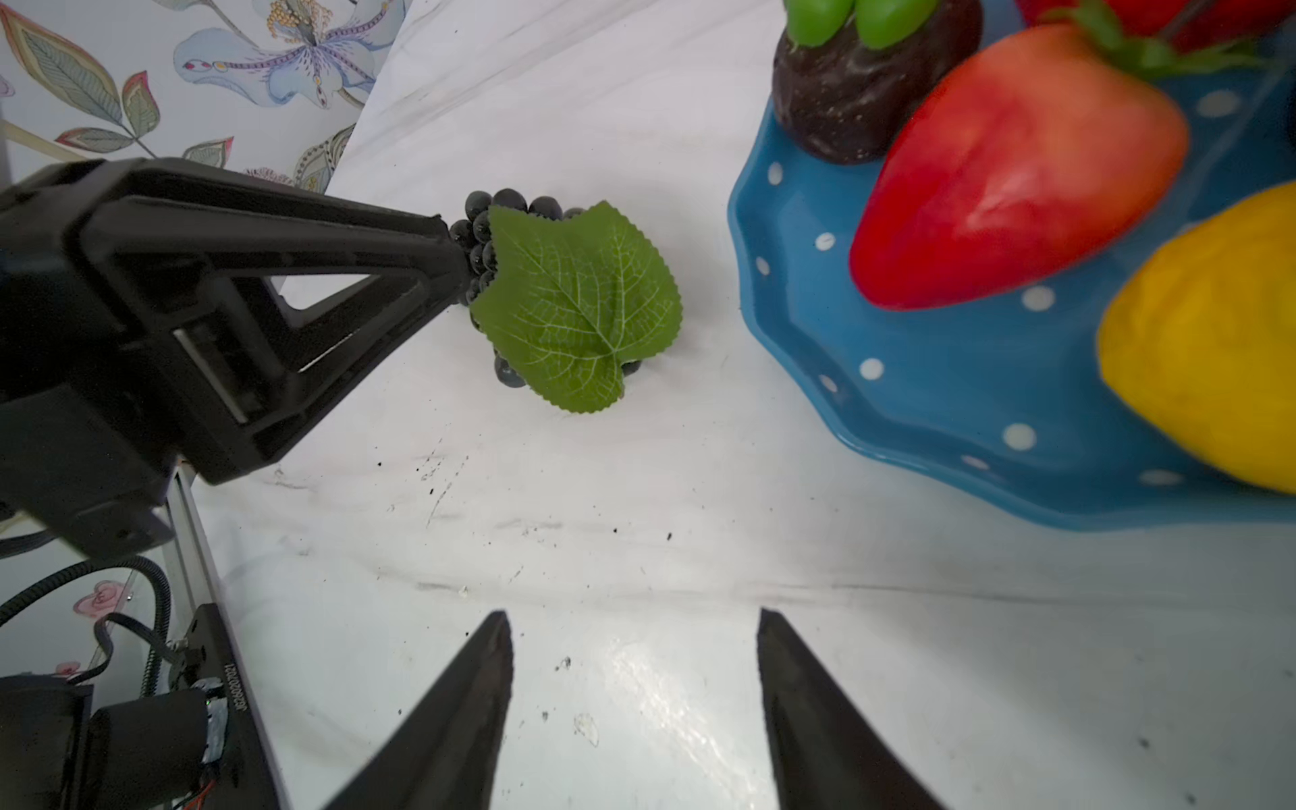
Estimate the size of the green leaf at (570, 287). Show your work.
Real size ≈ 6.2 cm
Opposite edges: (502, 355), (633, 225)
Size in the image = √((633 - 502)² + (355 - 225)²) = 185 px
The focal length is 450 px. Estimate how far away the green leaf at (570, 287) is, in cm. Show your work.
Depth = focal length × real size / size in the image = 450 × 6.2 / 185 = 15.1 cm
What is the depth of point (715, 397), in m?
0.194
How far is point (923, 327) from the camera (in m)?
0.151
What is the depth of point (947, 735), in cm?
13.1
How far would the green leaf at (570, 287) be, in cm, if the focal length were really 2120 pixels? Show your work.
Depth = focal length × real size / size in the image = 2120 × 6.2 / 185 = 71.0 cm
